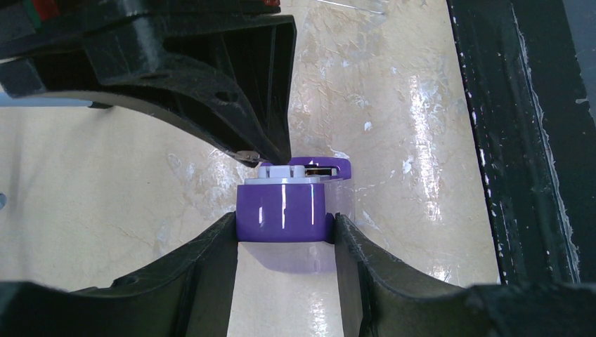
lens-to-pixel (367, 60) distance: 0.34 m.
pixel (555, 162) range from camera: 0.30 m.
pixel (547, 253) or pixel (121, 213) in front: Pixel (547, 253).
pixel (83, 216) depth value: 0.34 m.
